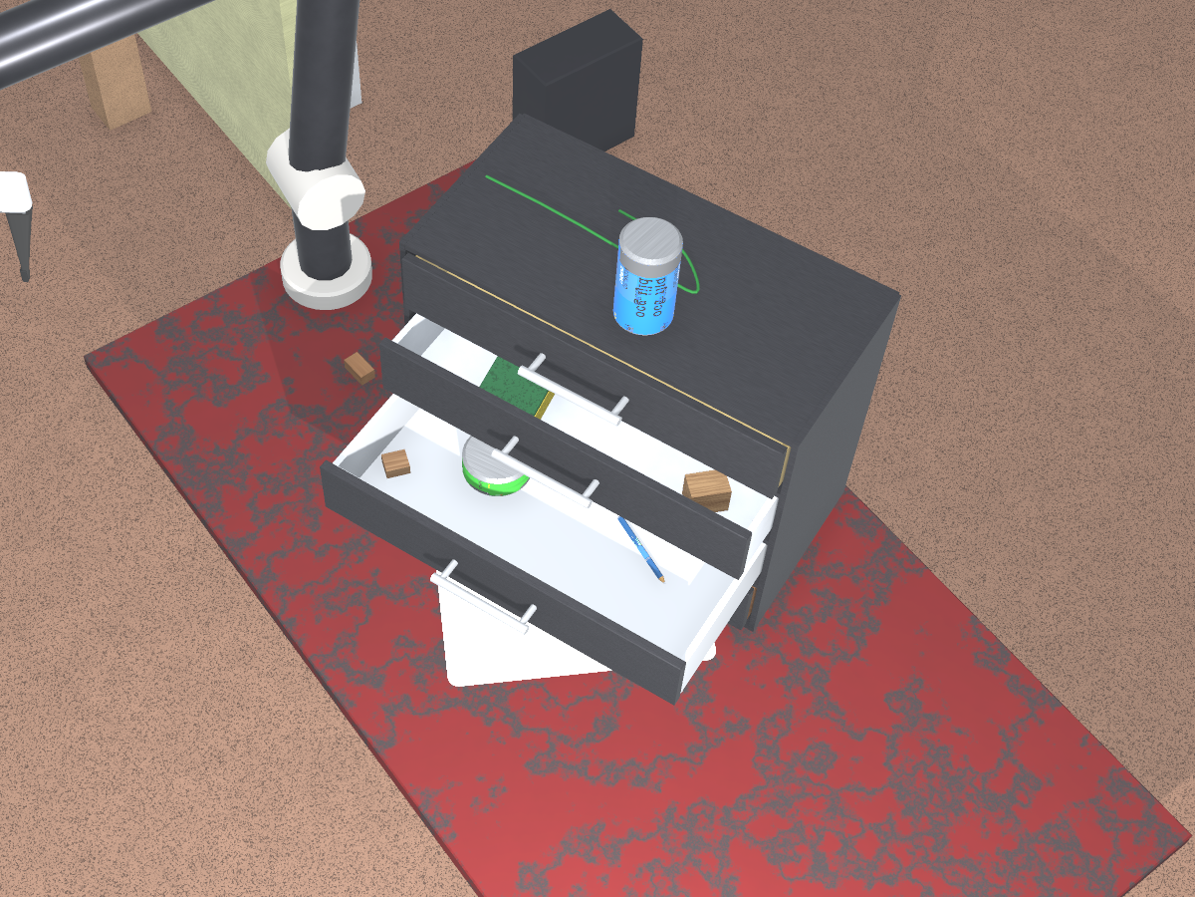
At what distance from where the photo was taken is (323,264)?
7.649 feet

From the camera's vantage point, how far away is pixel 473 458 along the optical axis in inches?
81.46

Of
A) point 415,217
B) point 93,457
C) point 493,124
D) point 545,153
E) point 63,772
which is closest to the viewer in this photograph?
point 545,153

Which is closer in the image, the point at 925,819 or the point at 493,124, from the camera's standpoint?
the point at 925,819

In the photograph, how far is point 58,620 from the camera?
3.13 m

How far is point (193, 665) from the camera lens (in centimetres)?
309.7

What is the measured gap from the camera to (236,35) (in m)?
3.48

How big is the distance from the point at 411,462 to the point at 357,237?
448 mm

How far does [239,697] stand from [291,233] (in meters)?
1.10

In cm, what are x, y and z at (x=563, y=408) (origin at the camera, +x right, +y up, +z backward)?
(-4.0, 4.7, -204.3)

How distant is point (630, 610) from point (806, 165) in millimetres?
2098

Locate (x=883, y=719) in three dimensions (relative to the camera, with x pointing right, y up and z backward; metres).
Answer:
(0.339, -0.320, -2.055)

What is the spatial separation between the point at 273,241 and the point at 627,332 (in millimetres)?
1972

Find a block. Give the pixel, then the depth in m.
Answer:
(708, 489), 1.940 m

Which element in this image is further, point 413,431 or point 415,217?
point 415,217

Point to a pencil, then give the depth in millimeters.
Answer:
[640, 548], 2041 millimeters

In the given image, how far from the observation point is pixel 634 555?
2.04 m

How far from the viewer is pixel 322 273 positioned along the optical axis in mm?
2346

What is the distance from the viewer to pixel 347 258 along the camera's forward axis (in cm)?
235.1
